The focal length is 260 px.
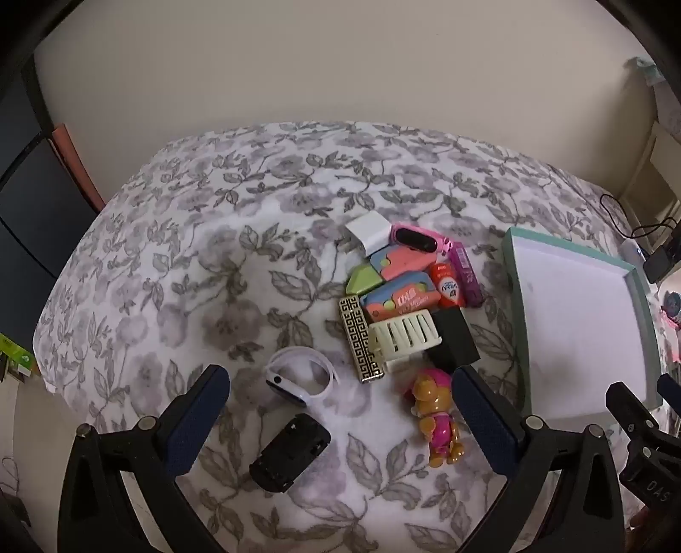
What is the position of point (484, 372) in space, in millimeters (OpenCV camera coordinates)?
(136, 76, 211)

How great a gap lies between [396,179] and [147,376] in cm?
41.1

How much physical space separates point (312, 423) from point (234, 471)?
0.095m

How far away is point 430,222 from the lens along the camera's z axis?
12.13 inches

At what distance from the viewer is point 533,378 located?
0.196m

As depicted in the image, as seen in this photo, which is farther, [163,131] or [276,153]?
[163,131]

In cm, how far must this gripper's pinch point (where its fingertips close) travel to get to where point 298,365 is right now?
11.1

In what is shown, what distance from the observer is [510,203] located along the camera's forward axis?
320mm

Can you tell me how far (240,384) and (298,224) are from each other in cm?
20.3

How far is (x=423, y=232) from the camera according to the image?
0.836ft

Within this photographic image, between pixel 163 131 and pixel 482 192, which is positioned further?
pixel 163 131

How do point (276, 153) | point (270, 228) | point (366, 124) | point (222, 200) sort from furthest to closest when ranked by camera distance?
point (366, 124)
point (276, 153)
point (222, 200)
point (270, 228)

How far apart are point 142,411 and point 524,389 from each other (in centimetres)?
38.7

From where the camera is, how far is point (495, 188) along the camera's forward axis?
339 millimetres

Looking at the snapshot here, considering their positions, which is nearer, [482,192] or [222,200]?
[482,192]

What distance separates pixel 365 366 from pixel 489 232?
237 millimetres

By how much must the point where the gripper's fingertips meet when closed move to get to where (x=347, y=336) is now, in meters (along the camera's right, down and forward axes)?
(0.007, 0.004, 0.097)

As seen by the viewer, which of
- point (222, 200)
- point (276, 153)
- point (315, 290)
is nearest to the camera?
point (315, 290)

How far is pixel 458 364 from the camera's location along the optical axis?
7.19 inches

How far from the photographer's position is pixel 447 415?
17.3cm

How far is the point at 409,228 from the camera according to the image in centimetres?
25.9

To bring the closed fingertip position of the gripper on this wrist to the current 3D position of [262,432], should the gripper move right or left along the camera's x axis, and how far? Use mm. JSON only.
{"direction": "left", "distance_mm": 67}

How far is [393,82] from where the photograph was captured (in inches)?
15.72

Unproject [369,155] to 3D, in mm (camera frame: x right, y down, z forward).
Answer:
(50, -233, 398)

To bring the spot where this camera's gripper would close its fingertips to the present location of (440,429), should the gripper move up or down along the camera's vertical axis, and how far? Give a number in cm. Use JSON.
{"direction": "down", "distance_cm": 6.7}

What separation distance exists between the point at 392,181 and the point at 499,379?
286 millimetres

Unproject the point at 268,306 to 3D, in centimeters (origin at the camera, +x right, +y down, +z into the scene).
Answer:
(-7.3, 1.5, 26.4)
